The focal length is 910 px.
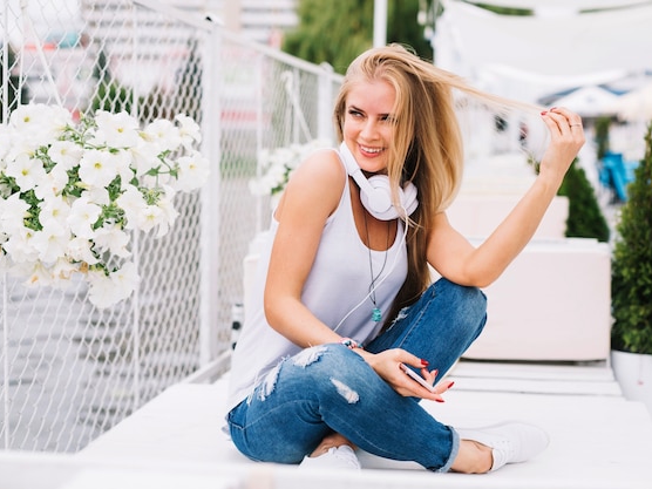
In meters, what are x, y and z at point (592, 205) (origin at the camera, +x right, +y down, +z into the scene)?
(1.98, -0.29, 6.74)

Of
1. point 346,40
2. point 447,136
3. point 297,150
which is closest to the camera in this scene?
point 447,136

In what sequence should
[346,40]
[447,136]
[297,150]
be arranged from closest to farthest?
[447,136] → [297,150] → [346,40]

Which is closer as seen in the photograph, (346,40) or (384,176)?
(384,176)

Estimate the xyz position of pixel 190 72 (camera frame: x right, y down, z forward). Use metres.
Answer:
(-0.58, -0.74, 3.91)

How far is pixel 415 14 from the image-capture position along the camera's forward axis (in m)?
19.8

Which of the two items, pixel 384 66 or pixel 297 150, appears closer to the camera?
pixel 384 66

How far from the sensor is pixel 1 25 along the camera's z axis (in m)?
2.21

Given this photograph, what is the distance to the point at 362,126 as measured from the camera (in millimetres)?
2382

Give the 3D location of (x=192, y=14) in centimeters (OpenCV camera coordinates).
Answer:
(-53, -92, 365)

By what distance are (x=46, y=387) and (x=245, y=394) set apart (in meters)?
2.43

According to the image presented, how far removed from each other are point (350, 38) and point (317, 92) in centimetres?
1282

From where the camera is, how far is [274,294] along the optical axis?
7.40 feet

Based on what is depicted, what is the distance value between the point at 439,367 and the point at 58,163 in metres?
1.06

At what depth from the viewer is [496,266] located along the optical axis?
2.30m

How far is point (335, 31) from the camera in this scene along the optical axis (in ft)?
66.9

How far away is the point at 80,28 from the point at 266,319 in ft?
3.88

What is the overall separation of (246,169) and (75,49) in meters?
3.58

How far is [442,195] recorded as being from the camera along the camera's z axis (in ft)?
8.21

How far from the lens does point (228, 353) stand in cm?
415

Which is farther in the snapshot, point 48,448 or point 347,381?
point 48,448

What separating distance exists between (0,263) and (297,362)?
0.69 meters

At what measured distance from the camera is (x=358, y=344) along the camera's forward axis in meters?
2.29
